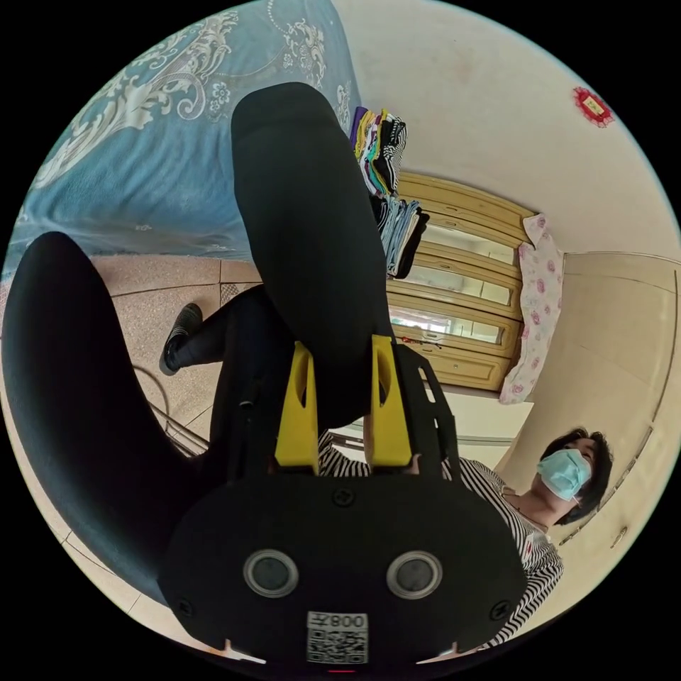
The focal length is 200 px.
How far from the camera would you say the surface at (509,308) is?
=> 152 centimeters
The surface at (496,431) nearer to the lens than the surface at (420,438)?
=> no
Which lies at the greater depth: the surface at (467,248) or the surface at (423,449)?
=> the surface at (467,248)
When you look at this photo, can you tell me which of the two, the surface at (446,196) or the surface at (489,428), is positioned farther away from the camera that took it?
=> the surface at (489,428)
What distance is there between the surface at (446,196) and the surface at (509,308)?
=> 122 centimeters
